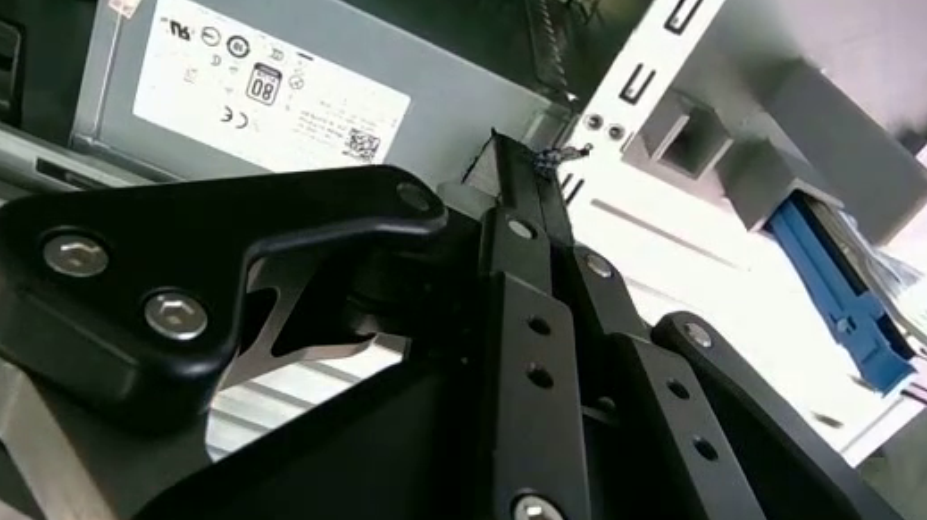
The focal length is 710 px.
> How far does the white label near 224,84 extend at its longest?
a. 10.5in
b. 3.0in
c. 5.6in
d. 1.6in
b. 3.0in
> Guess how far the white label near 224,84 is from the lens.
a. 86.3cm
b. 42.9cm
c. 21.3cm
c. 21.3cm
